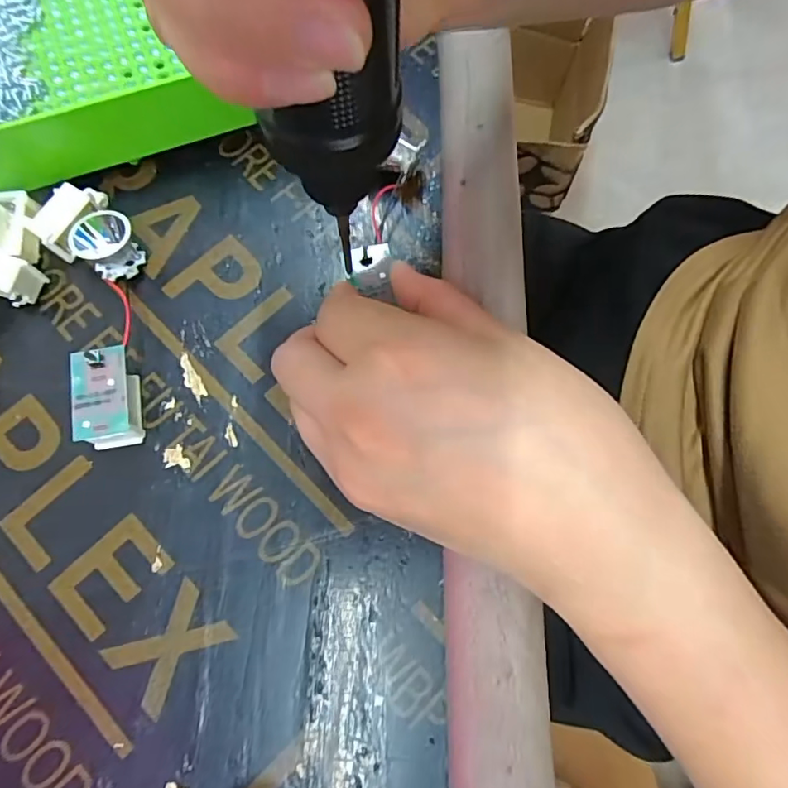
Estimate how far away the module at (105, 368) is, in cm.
20.1
